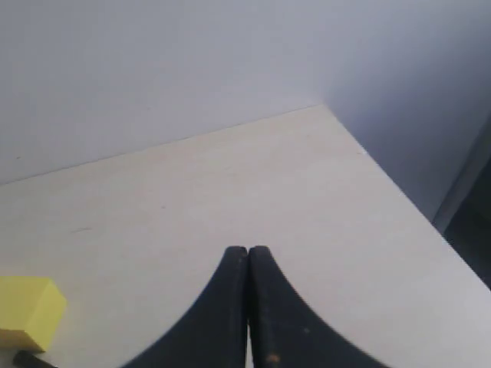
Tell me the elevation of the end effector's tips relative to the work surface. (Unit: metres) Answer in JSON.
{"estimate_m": 0.344}
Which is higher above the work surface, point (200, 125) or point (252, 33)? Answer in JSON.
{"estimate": "point (252, 33)"}
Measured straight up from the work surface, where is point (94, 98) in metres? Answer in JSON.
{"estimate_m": 0.132}
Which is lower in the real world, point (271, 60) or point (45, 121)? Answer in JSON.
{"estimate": "point (45, 121)"}
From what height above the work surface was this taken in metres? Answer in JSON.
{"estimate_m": 0.453}
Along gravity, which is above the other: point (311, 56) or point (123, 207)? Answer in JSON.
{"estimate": "point (311, 56)"}
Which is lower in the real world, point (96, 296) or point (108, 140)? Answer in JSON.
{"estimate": "point (96, 296)"}
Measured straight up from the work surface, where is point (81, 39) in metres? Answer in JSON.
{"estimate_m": 0.226}
